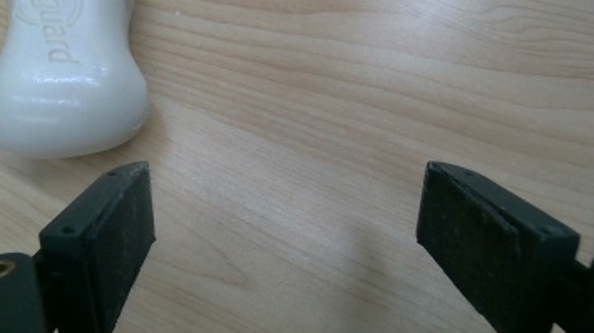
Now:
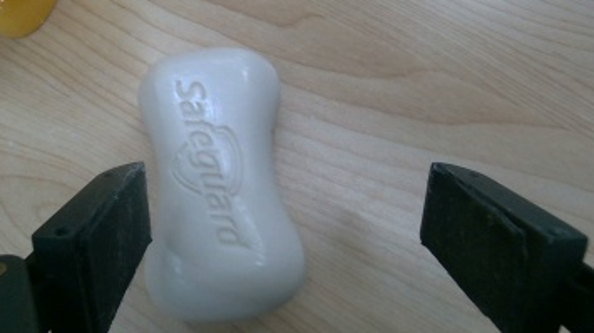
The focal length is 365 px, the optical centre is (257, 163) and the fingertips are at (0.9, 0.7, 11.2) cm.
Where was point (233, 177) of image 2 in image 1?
[71, 13]
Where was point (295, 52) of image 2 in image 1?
out of view
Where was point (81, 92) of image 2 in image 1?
out of view
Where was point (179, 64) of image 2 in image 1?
out of view
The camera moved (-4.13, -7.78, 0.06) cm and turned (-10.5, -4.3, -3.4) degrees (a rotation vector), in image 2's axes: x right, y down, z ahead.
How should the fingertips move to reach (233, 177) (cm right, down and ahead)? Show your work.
Same point in image 1: (71, 13)
Lens distortion: small
Without the rotation = (71, 13) rotated by (10.5, 4.3, 3.4) degrees = (99, -76)
Disparity in y = -76 - 177 = -253 px
Pixels from centre = -76 - 163 = -239 px
Depth = (focal length · move down - pixels from centre · move ahead) / disparity = (365 · (-7.78) - (-239) · 0.06) / (-253) = (-2839.7 - (-14.34)) / (-253) = -2825.36 / (-253) = 11.2 cm
Right of the camera = (x - centre x) · depth / focal length = (233 - 257) · 11.2 / 365 = -0.7 cm
Down from the camera = (y - centre y) · depth / focal length = (177 - 163) · 11.2 / 365 = 0.4 cm
Offset = (right, down, depth) - fingertips = (-0.7, 0.4, 11.2) - (0.9, 0.7, 11.2) = (-1.6, -0.3, 0.0) cm
Is that point where the fingertips would close? yes
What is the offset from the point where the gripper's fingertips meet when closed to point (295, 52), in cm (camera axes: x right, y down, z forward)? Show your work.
Same point in image 1: out of view, so can't triangulate
Depth ≈ 15.4 cm
Right of the camera = (x - centre x) · depth / focal length = (295 - 257) · 15.4 / 365 = 1.6 cm
Down from the camera = (y - centre y) · depth / focal length = (52 - 163) · 15.4 / 365 = -4.7 cm
Offset = (right, down, depth) - fingertips = (1.6, -4.7, 15.4) - (0.9, 0.7, 11.2) = (0.7, -5.4, 4.2) cm
Is that point where the fingertips would close? no
